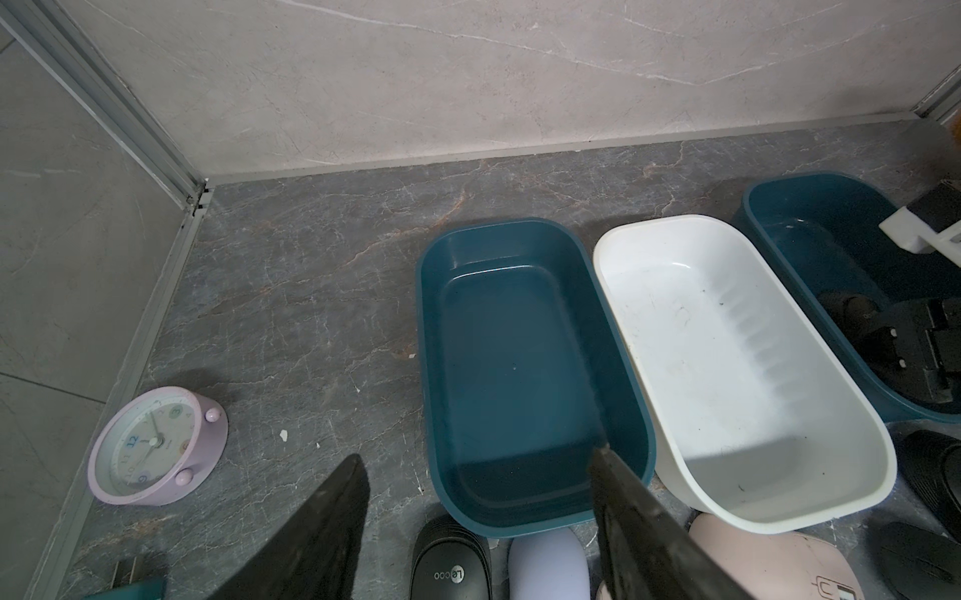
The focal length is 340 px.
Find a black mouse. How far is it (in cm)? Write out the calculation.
Position in the image: (450, 562)
Edges: (412, 557), (489, 557)
Size in the image = 489 - 412 = 77 px
Real size ≈ 5.5 cm
Distance from the camera = focal length · real size / size in the image = 340 · 5.5 / 77 = 24.3 cm
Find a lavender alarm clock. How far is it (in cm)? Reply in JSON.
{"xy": [151, 458], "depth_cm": 27.7}
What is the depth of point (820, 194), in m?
0.393
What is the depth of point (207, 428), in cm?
28.3
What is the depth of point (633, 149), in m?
0.499
